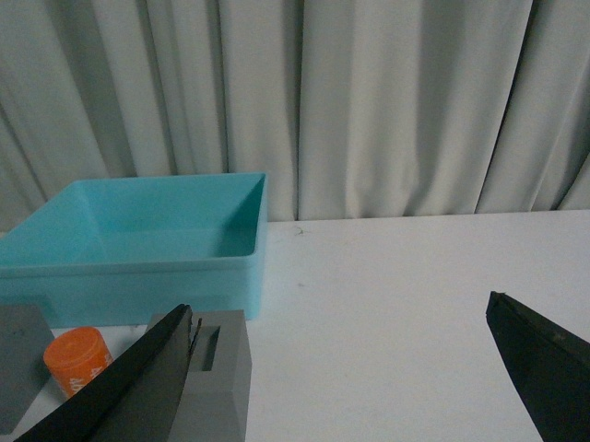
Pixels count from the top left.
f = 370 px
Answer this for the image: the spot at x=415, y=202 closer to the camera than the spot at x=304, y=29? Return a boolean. False
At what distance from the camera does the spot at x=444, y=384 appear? Approximately 0.372 metres
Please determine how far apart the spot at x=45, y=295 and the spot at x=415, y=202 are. Approximately 0.564 metres
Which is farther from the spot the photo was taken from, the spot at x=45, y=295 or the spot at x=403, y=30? The spot at x=403, y=30
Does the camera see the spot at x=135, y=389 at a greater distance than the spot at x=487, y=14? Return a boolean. False
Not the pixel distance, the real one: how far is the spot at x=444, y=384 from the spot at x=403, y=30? Approximately 0.445 metres
